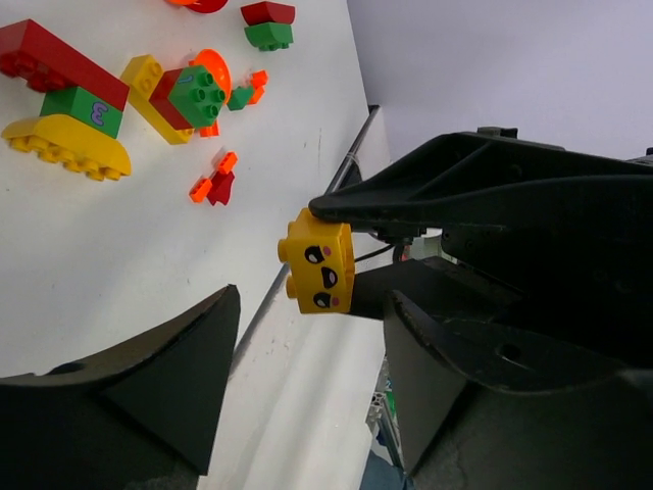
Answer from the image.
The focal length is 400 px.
Would a person facing the camera see the yellow arched lego at <318, 249> to the right of the green brick at <76, 102>?
(A) yes
(B) no
-> B
Trading the positions of the yellow arched lego at <318, 249> and the yellow curved brick at <144, 71>, which of them, the yellow curved brick at <144, 71> or the yellow arched lego at <318, 249>, moves to the right?
(A) the yellow curved brick
(B) the yellow arched lego
-> A
If an ultrasonic sensor beside the lens pinged both, which echo would return first: the yellow arched lego at <318, 249> or the green brick at <76, 102>?
(A) the yellow arched lego
(B) the green brick
-> A
To tow the green brick at <76, 102> toward the nearer side edge of the picture, do you pull it left?
(A) yes
(B) no
-> A
Swiping the yellow curved brick at <144, 71> toward the gripper: right or left, from the camera's view?
(A) left
(B) right
-> B
